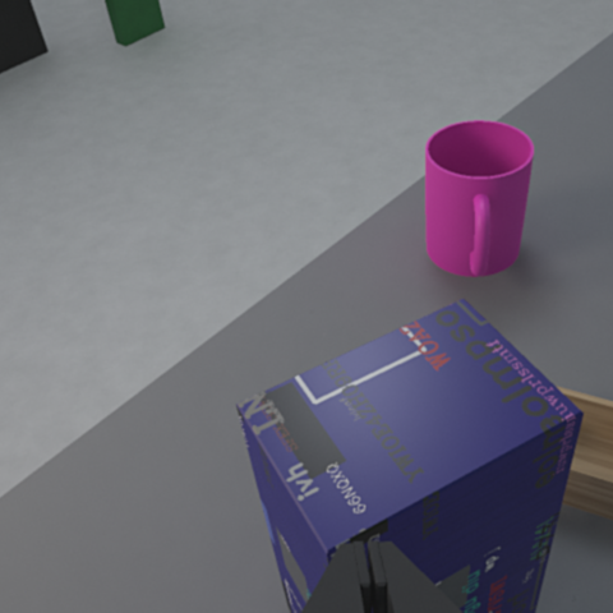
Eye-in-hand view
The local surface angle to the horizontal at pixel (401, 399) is 0 deg.
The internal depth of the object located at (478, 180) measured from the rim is 0.08 m.
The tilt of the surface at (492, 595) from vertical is 0 deg.
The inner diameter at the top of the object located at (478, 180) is 0.07 m.
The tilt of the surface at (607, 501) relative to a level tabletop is 90 deg.
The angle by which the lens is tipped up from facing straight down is 47 deg.
